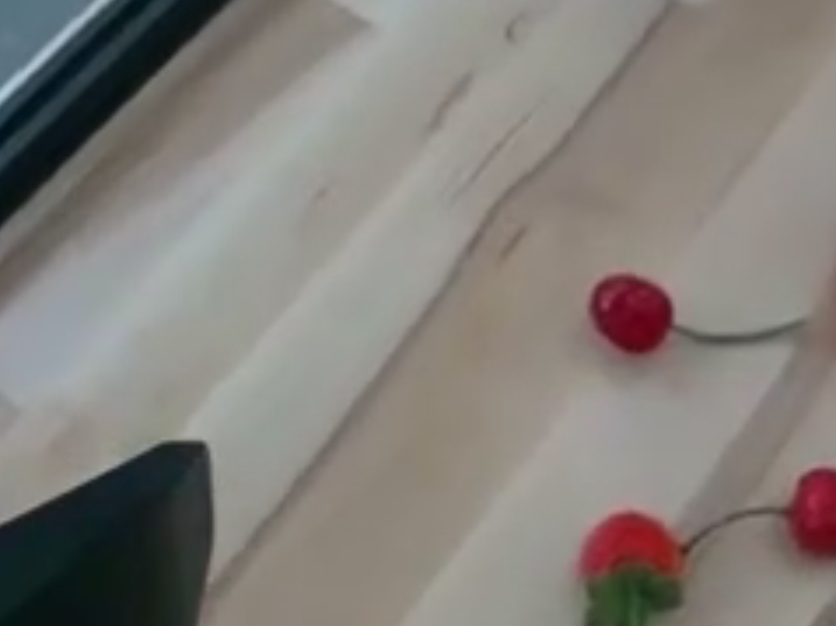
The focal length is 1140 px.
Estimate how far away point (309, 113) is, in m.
0.38
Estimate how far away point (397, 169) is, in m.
0.37
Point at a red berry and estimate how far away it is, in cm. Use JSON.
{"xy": [627, 306], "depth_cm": 32.1}
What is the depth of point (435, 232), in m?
0.36
